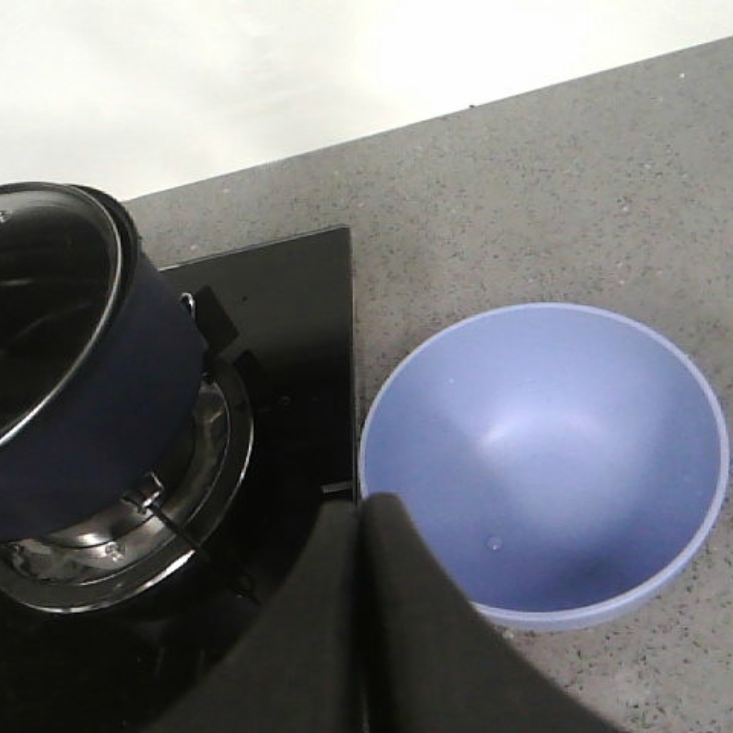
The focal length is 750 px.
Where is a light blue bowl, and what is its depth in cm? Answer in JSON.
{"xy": [548, 439], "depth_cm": 37.1}
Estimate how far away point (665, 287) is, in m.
0.431
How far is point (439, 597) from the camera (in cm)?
8.3
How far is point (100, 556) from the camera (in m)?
0.409
